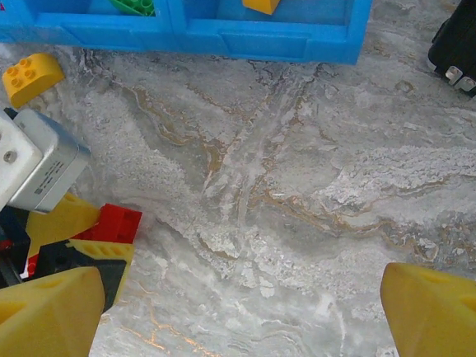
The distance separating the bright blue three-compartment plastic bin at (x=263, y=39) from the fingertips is 21.2 cm.
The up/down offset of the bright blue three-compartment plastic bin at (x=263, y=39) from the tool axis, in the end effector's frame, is 4.9 cm up.
